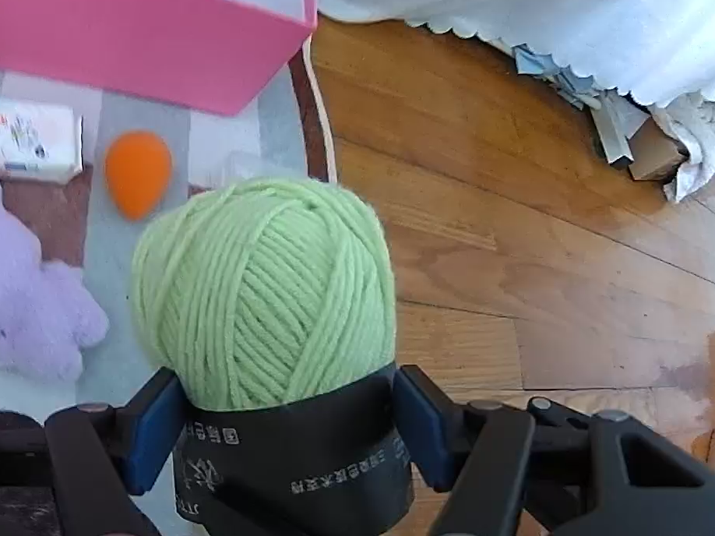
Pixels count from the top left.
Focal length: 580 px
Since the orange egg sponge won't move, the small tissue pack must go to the right in the image to meet it.
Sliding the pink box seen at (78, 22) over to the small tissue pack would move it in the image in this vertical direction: down.
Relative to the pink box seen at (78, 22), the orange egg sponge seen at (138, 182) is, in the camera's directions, 0.03 metres to the right, 0.09 metres down and 0.02 metres forward.
